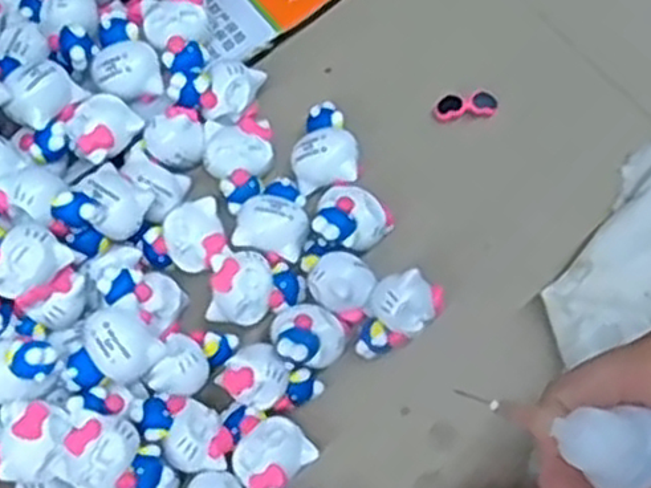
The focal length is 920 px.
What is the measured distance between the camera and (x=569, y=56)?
1.198ft

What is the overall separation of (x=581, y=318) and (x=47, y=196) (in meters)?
0.18

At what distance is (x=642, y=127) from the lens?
351mm

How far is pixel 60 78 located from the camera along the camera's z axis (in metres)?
0.33

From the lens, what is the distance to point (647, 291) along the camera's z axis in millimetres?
320

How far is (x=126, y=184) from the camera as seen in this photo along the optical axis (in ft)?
1.06

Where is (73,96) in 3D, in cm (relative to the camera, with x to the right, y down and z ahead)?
(-9.0, -5.3, 33.1)

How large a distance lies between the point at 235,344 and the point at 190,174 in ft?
0.23

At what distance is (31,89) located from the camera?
319 millimetres

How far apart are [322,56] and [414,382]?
13.5cm

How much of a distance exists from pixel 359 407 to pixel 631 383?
0.344ft

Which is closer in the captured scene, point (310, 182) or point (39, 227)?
point (39, 227)

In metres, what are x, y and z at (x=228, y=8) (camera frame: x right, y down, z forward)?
(-0.038, -0.093, 0.368)

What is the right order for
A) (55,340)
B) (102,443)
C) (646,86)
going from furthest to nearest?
(646,86), (55,340), (102,443)

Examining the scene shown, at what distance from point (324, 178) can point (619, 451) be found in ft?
0.49

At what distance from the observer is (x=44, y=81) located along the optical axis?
32.3 centimetres

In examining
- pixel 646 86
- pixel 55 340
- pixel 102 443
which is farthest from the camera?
pixel 646 86

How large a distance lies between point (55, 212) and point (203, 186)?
0.205 feet

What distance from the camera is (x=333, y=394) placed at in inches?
12.90

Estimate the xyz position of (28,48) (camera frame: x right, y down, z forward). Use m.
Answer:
(-0.110, -0.072, 0.344)

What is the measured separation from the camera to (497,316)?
33.2 cm

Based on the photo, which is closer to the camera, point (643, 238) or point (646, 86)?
point (643, 238)
